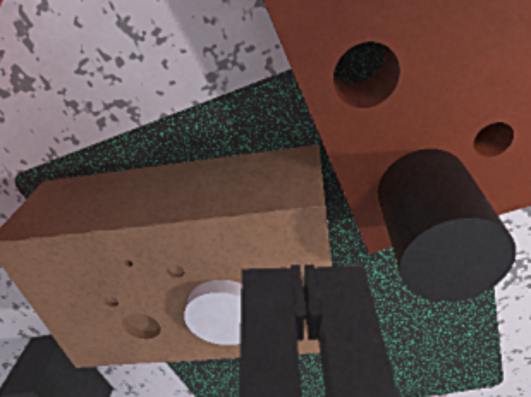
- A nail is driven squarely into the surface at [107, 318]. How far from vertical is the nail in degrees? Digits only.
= 0
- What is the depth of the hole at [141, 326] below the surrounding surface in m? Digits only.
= 0.007
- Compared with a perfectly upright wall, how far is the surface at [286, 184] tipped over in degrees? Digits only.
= 0
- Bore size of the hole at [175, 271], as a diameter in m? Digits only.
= 0.010
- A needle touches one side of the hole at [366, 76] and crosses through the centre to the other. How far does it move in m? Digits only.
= 0.032
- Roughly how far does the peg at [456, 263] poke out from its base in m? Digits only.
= 0.064
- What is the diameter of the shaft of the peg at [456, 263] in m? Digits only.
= 0.050
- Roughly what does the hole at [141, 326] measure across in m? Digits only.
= 0.026
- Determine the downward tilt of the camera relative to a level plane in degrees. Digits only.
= 57
